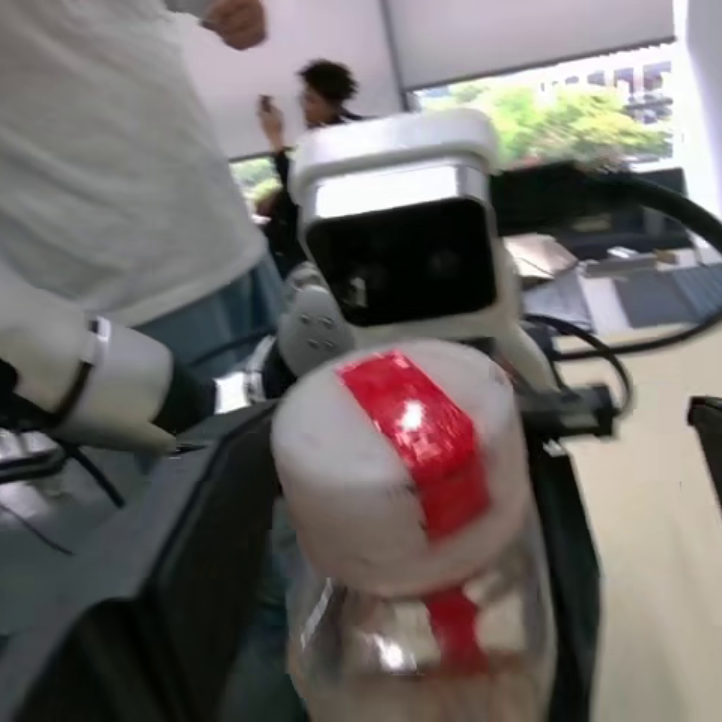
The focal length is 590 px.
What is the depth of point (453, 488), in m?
0.081
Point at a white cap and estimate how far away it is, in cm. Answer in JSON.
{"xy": [391, 522], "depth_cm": 8.1}
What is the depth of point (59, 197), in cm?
71.7
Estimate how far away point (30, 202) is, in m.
0.701
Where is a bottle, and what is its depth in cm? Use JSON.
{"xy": [361, 444], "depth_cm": 8.4}
